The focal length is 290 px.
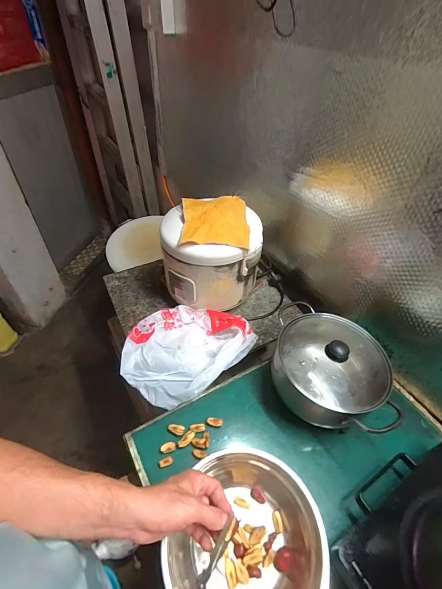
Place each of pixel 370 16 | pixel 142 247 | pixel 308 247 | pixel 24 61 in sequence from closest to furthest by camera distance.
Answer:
pixel 370 16 < pixel 308 247 < pixel 142 247 < pixel 24 61

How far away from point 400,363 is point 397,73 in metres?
0.587

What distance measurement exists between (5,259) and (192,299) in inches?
46.44

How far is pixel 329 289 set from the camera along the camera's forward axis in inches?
32.19

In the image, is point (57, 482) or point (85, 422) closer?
point (57, 482)

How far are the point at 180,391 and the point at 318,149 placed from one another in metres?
0.642

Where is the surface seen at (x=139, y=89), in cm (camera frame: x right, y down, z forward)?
(-39.2, -98.4, 140.7)

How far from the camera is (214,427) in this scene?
590 mm

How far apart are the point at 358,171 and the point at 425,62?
0.189m

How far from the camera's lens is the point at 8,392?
5.115 feet

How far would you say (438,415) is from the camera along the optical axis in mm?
651

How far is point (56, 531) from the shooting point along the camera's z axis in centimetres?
33.1

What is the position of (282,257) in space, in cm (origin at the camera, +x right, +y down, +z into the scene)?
(20.4, -12.4, 96.9)

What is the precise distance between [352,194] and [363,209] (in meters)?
0.041

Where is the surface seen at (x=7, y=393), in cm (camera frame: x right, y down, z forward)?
(-113.2, 52.7, 155.4)

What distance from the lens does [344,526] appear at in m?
0.500

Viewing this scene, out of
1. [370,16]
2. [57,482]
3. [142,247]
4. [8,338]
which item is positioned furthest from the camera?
[8,338]

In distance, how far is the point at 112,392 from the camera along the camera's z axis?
1605 millimetres

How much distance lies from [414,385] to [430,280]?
0.270 meters

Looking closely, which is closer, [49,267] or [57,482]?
[57,482]

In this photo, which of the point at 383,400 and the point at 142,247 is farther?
the point at 142,247

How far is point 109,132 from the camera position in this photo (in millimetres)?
1502

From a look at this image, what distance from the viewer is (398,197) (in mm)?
564
